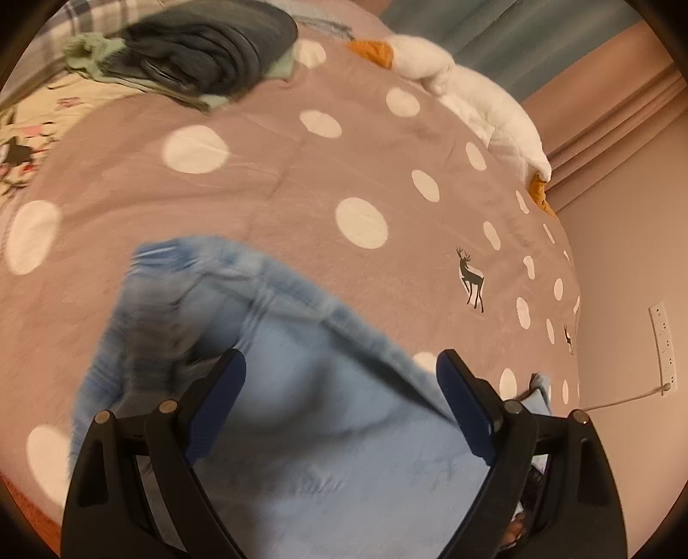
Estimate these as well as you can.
**Find the distance between the white goose plush seen at 464,90 and the point at 415,199. Roughly is fine. Tell me briefly.**
~514 millimetres

**Depth estimate for the pants seen at 301,430, please. Roughly is fine. Tell me briefly.**
About 165 millimetres.

**How far off is the bed cover seen at 321,172 from whoever took this picture? Roughly is fine. Tell me briefly.**
I'd estimate 294 millimetres.

**please estimate depth for the white goose plush seen at 464,90
Roughly is fine. Tell me briefly.**
Close to 551 millimetres.

**the point at 456,172 further than 800 millimetres from cam
Return a boolean.**
false

